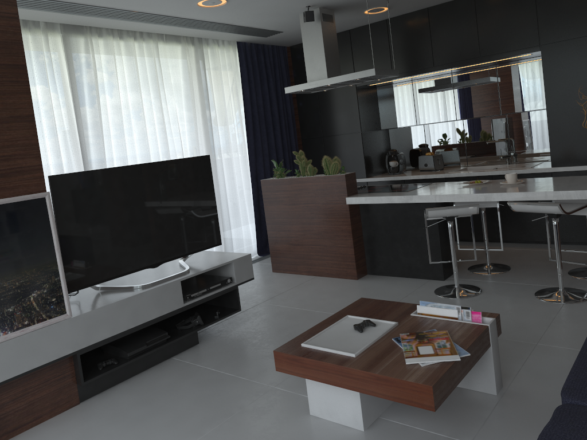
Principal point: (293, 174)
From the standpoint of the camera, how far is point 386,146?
6.56 metres

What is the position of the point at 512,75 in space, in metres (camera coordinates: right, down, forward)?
(2.33, -1.06, 5.40)

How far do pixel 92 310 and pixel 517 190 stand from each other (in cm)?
295

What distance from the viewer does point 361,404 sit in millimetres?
2237

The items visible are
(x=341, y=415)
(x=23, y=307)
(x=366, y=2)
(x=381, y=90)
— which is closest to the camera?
(x=341, y=415)

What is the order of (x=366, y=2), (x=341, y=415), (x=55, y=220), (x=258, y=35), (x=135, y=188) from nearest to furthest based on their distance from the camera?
(x=341, y=415) → (x=55, y=220) → (x=135, y=188) → (x=366, y=2) → (x=258, y=35)

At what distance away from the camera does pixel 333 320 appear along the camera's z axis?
2.69 meters

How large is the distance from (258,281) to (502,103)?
323cm

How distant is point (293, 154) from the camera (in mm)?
6667

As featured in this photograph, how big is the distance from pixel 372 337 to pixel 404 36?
4040 mm

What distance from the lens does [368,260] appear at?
468 centimetres

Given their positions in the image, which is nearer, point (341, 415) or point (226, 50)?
point (341, 415)

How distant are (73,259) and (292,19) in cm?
328

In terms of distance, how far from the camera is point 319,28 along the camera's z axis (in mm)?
4864

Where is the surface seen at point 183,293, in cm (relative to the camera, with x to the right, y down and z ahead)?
(-75, 80, 344)

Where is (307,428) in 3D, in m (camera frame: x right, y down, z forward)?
(0.06, 1.16, 2.32)

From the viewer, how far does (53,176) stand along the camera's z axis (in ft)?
9.66

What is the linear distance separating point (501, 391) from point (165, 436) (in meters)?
1.62

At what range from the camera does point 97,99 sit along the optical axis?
4553 millimetres

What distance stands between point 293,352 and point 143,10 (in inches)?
124

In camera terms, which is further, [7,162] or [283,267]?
[283,267]

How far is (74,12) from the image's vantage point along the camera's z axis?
4033 mm
